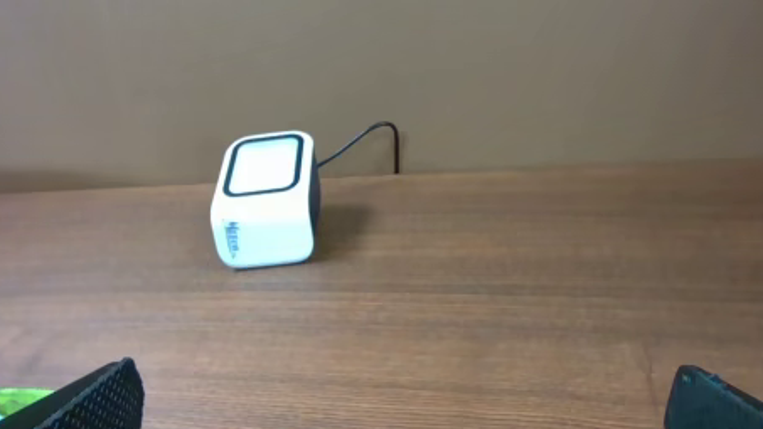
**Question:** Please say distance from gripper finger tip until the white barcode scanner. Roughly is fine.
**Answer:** 40 centimetres

